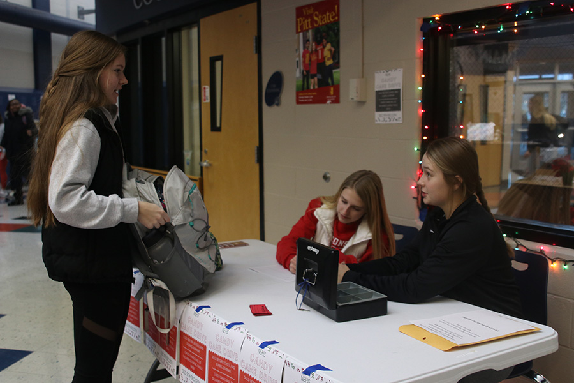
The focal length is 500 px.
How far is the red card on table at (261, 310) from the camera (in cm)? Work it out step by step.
Edge pixels: (251, 312), (270, 311)
Actual size ≈ 6.1 cm
Size in pixels = √((270 - 251)² + (312 - 311)²) = 19 px
Depth = focal length · actual size / size in pixels = 500 · 6.1 / 19 = 160.5 cm
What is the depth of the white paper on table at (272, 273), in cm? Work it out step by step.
Edge pixels: (251, 267), (294, 281)
Actual size ≈ 18.5 cm
Size in pixels = √((294 - 251)² + (281 - 267)²) = 45 px
Depth = focal length · actual size / size in pixels = 500 · 18.5 / 45 = 205.6 cm
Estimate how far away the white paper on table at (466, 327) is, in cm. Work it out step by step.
Edge pixels: (411, 322), (536, 330)
Actual size ≈ 35.1 cm
Size in pixels = √((536 - 411)² + (330 - 322)²) = 125 px
Depth = focal length · actual size / size in pixels = 500 · 35.1 / 125 = 140.4 cm
